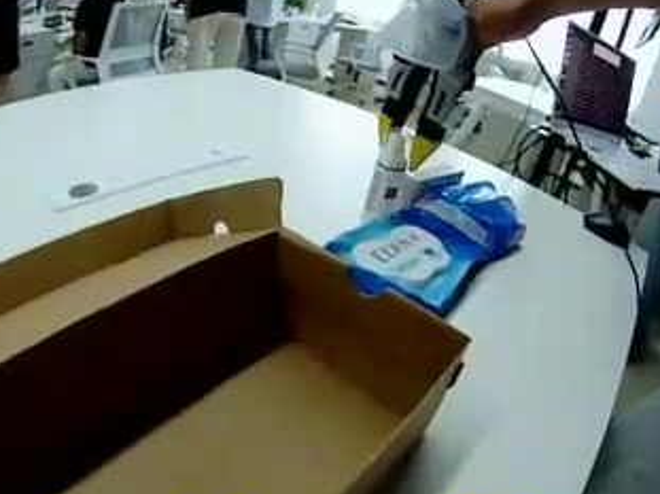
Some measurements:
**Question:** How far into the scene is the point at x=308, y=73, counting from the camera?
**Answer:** ~354.7 cm

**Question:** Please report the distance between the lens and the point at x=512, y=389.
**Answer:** ~34.1 cm

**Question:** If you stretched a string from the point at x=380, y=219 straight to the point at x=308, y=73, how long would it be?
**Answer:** ~338.9 cm

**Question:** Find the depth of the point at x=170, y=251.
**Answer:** ~38.1 cm

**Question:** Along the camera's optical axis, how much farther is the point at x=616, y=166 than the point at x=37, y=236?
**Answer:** ~35.6 cm

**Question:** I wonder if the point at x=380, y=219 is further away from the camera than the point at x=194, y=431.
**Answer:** yes

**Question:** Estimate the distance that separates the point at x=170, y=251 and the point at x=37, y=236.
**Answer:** ~17.5 cm

